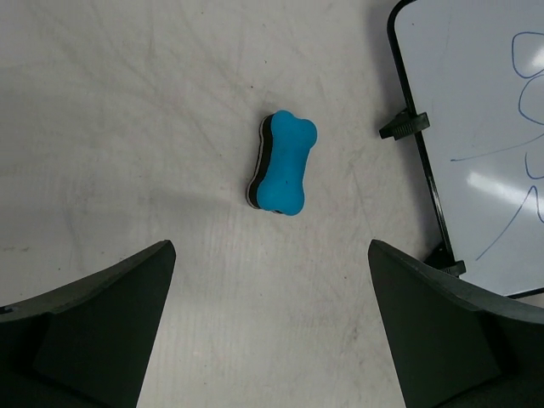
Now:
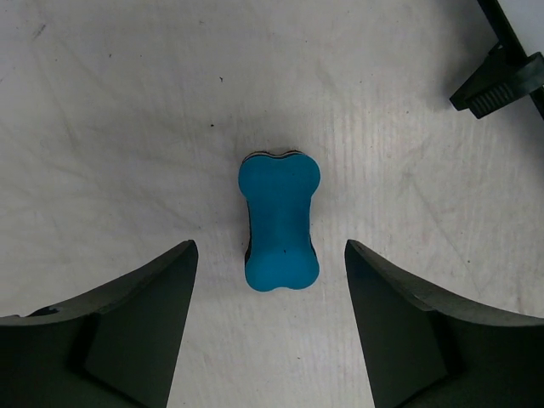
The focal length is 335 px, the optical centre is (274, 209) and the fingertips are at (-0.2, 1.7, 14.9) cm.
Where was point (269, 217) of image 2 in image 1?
[284, 152]
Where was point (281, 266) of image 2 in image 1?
[283, 192]
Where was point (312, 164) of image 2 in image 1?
[314, 129]
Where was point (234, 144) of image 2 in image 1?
[261, 105]
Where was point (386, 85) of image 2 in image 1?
[348, 108]
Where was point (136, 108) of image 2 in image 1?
[206, 52]
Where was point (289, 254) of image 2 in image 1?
[289, 185]
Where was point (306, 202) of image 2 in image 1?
[306, 152]
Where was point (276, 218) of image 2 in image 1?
[289, 155]
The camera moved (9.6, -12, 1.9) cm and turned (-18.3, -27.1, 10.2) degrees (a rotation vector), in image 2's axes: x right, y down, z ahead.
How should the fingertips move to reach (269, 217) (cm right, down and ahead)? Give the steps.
Match in image 1: (284, 152)
Lens distortion: small
Without the rotation = (284, 152) rotated by (18.3, 27.1, -10.2) degrees = (446, -6)
Shift in y = -6 - 217 = -223 px
Pixels from centre = -6 - 209 = -215 px
Depth = (focal length * move down - pixels from centre * move ahead) / shift = (335 * (-12) - (-215) * 1.9) / (-223) = (-4020 - (-408.5)) / (-223) = -3611.5 / (-223) = 16.2 cm
Right of the camera = (x - centre x) * depth / focal length = (269 - 274) * 16.2 / 335 = -0.2 cm
Down from the camera = (y - centre y) * depth / focal length = (217 - 209) * 16.2 / 335 = 0.4 cm
Offset = (right, down, depth) - fingertips = (-0.2, 0.4, 16.2) - (-0.2, 1.7, 14.9) = (0.0, -1.3, 1.3) cm
If I closed now, would that point be between the fingertips? no
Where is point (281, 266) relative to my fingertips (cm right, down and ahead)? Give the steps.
Match in image 1: (283, 192)
Lens distortion: small
Without the rotation = (283, 192) rotated by (18.3, 27.1, -10.2) degrees = (450, 48)
Shift in y = 48 - 266 = -218 px
Pixels from centre = 48 - 209 = -161 px
Depth = (focal length * move down - pixels from centre * move ahead) / shift = (335 * (-12) - (-161) * 1.9) / (-218) = (-4020 - (-305.9)) / (-218) = -3714.1 / (-218) = 17.0 cm
Right of the camera = (x - centre x) * depth / focal length = (281 - 274) * 17.0 / 335 = 0.4 cm
Down from the camera = (y - centre y) * depth / focal length = (266 - 209) * 17.0 / 335 = 2.9 cm
Offset = (right, down, depth) - fingertips = (0.4, 2.9, 17.0) - (-0.2, 1.7, 14.9) = (0.6, 1.2, 2.1) cm
If I closed now, would that point be between the fingertips? no
